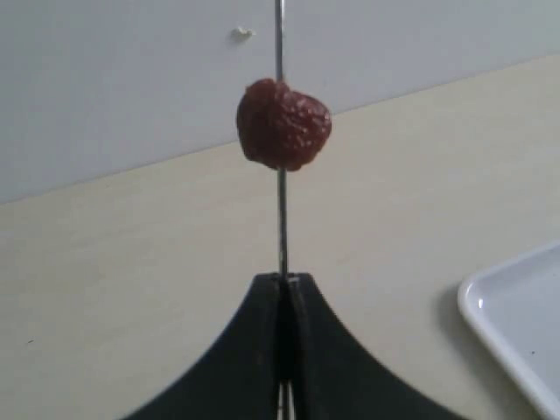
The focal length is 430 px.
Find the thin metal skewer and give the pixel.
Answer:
[282, 219]

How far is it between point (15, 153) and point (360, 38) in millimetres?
387

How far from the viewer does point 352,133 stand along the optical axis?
19.74 inches

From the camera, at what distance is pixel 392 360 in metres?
0.295

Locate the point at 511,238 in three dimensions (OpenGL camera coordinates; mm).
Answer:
(193, -40, -361)

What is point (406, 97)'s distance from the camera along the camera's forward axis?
21.51 inches

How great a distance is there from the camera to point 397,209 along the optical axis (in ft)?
1.313

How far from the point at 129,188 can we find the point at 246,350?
425 millimetres

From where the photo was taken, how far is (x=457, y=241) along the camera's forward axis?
0.365 meters

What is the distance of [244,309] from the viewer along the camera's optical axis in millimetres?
94

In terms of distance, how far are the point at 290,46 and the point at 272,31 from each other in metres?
0.026

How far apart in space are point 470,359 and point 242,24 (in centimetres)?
35.5

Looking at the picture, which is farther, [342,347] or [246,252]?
[246,252]

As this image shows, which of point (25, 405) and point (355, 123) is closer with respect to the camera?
point (25, 405)

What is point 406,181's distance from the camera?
429 mm

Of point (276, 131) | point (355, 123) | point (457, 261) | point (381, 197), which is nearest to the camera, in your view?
point (276, 131)

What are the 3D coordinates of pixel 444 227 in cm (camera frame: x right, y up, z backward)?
(14.5, -3.3, -37.7)

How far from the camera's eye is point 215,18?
0.424m
